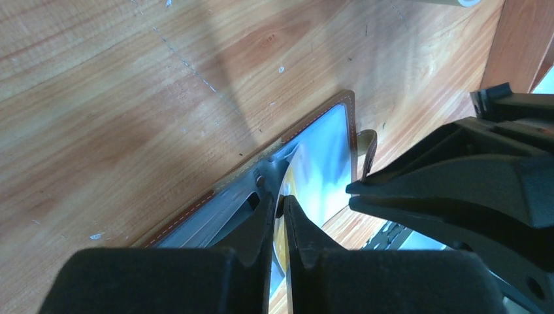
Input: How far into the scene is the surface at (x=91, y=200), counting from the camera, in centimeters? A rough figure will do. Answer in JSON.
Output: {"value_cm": 10}
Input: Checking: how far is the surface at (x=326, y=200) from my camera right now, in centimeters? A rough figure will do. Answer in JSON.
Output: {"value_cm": 21}
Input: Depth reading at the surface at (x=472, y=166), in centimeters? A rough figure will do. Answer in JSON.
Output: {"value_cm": 11}
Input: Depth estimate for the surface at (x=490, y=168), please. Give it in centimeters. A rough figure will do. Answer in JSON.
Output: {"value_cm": 10}
